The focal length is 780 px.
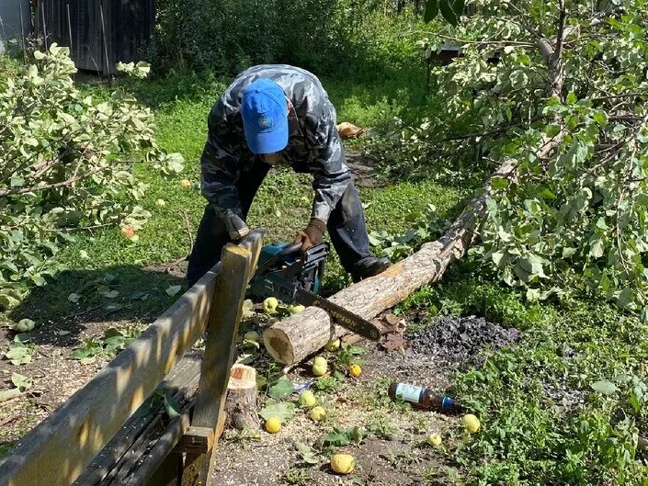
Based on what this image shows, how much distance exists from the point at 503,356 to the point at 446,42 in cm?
559

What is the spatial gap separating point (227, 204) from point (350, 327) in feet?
3.22

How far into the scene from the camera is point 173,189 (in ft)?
24.1

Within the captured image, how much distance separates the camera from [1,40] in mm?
12360

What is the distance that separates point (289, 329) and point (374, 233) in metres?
2.04

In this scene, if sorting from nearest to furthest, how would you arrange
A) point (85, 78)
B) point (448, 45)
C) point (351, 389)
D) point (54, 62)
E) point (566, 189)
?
point (351, 389) < point (566, 189) < point (54, 62) < point (448, 45) < point (85, 78)

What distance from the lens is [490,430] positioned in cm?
365

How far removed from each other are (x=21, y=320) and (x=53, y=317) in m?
0.18

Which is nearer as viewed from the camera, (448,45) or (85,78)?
(448,45)

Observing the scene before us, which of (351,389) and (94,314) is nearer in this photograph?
(351,389)

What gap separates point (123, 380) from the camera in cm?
203

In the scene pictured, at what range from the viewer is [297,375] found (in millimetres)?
4376

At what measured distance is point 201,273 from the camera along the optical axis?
16.0 ft

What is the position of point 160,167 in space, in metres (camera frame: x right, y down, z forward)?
(-1.29, -0.61, 6.36)

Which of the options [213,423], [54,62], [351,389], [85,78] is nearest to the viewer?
[213,423]

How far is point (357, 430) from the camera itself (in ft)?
12.4

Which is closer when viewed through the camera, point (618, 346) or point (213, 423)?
point (213, 423)

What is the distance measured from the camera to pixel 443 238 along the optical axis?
17.4ft

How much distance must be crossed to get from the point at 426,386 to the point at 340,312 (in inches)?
23.7

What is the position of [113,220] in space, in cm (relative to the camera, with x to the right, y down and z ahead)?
(-163, -18, 631)

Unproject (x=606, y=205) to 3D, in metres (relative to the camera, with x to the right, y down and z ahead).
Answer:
(1.79, -0.24, 4.83)

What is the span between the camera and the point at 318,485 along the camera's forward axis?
3.49 metres

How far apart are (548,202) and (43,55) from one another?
4027 mm
